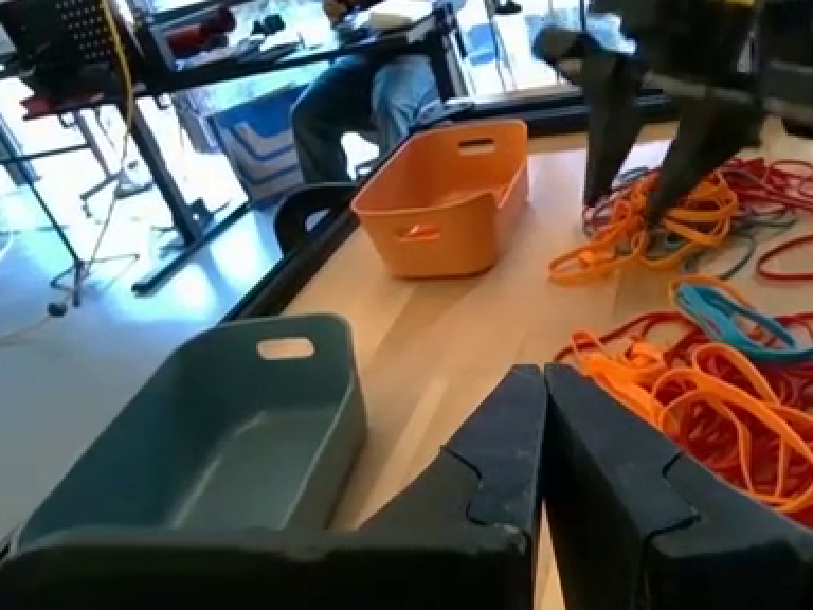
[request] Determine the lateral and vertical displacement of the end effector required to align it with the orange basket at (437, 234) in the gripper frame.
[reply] 42 millimetres to the left, then 77 millimetres down
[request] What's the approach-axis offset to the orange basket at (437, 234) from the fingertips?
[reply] Roughly 344 millimetres
